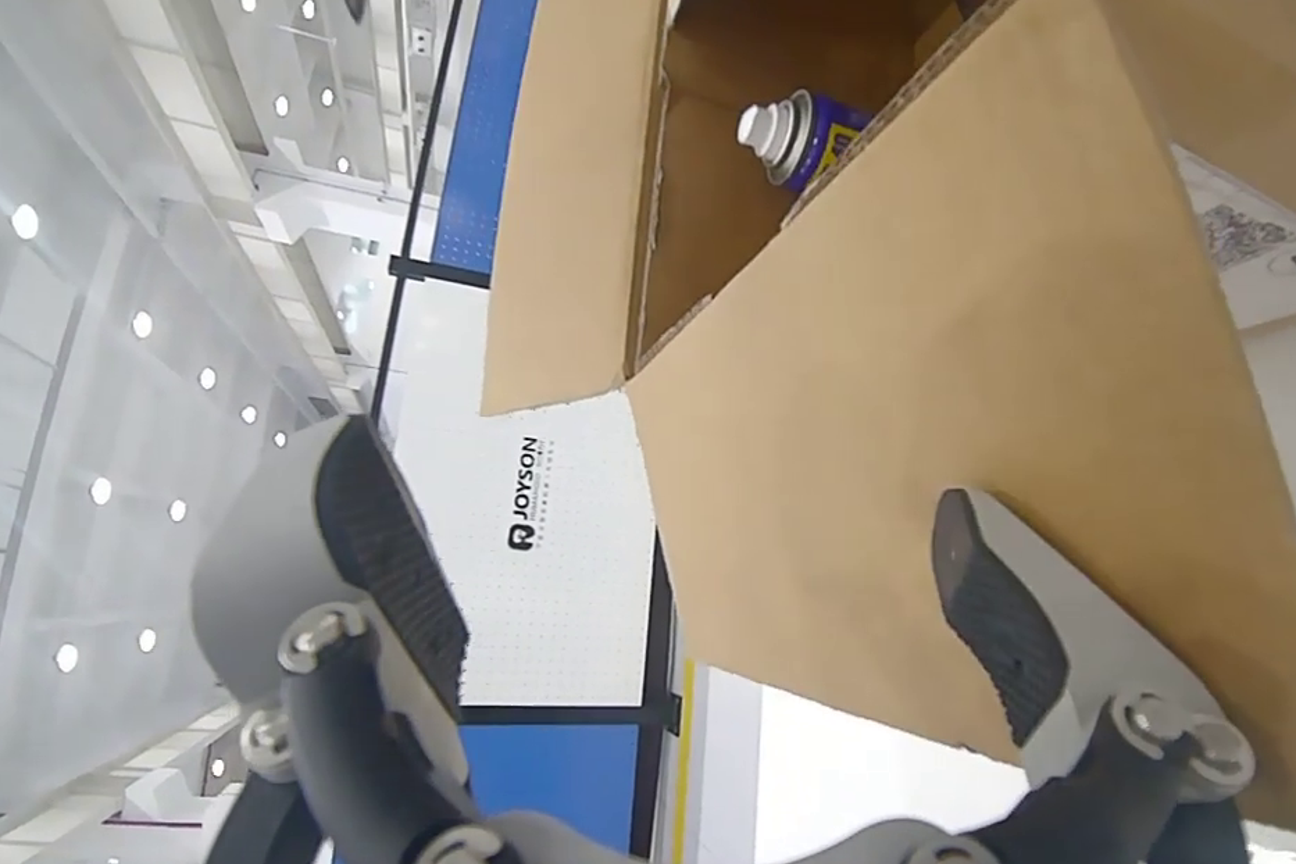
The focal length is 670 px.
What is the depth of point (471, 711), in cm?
220.8
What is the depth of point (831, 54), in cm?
37.2
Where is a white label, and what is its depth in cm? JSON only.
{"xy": [1278, 268], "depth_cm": 15.8}
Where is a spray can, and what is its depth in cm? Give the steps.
Location: (796, 135)
Endpoints: (762, 160), (832, 99)
Size in the image = √((832 − 762)² + (160 − 99)²) = 93 px
Actual size ≈ 4.1 cm
Depth = focal length × actual size ÷ size in the image = 670 × 4.1 ÷ 93 = 29.5 cm
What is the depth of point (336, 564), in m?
0.08
